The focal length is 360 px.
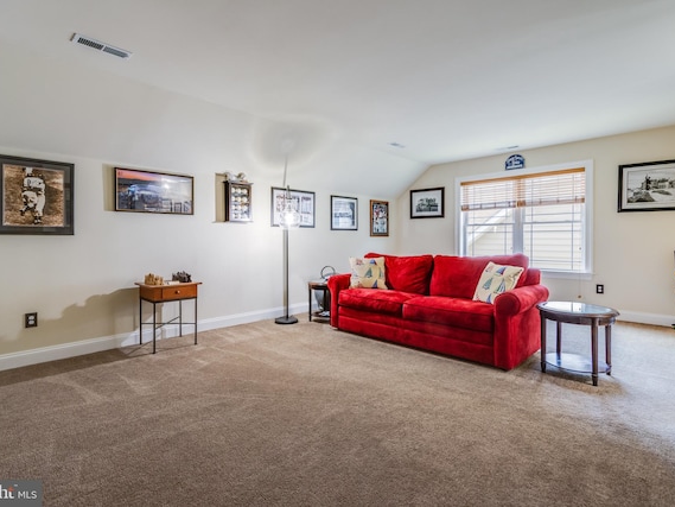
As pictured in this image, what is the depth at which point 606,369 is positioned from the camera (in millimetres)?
2974

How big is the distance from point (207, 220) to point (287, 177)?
1.38m

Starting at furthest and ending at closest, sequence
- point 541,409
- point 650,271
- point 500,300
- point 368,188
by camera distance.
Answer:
point 368,188
point 650,271
point 500,300
point 541,409

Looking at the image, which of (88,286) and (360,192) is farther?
(360,192)

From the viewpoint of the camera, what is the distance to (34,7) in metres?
2.22

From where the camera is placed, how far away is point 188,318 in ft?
14.5

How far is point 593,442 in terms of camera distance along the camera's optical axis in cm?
205

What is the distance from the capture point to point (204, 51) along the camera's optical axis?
2.76 m

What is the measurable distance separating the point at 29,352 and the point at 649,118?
7077 mm

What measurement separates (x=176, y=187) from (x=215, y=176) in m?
0.53

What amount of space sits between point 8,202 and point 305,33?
2973 mm

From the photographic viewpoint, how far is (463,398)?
2.64 m

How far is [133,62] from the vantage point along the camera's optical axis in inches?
115

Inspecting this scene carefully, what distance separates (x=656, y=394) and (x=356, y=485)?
2462 mm

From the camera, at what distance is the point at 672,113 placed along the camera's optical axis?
4.16 m

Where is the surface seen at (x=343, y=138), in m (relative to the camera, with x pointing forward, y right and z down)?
(5.03, 0.08, -1.59)

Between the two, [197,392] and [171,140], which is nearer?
[197,392]

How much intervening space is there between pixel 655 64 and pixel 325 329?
13.5 feet

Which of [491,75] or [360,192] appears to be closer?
[491,75]

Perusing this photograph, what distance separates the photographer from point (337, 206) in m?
6.29

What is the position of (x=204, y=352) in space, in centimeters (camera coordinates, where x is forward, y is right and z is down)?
(374, -136, 101)

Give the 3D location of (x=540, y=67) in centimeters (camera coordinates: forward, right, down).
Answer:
(305, 171, -157)

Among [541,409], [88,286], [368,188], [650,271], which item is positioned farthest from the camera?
[368,188]
